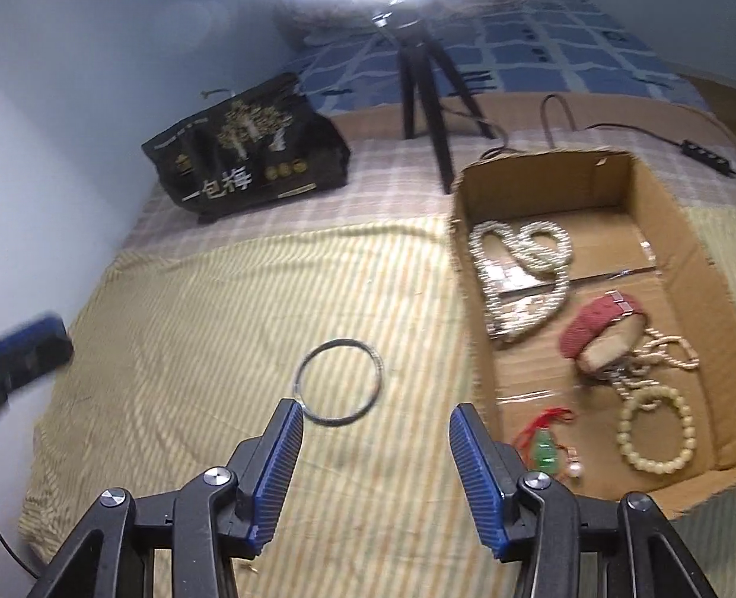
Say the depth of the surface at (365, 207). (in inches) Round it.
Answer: About 15 inches.
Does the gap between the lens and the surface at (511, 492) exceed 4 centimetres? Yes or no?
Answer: Yes.
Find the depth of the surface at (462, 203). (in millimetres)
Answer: About 276 millimetres.
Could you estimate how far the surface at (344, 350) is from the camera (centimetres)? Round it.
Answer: About 28 centimetres.
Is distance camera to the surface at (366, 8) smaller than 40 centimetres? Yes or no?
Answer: Yes.
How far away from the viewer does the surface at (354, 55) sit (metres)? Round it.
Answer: About 0.76 metres.
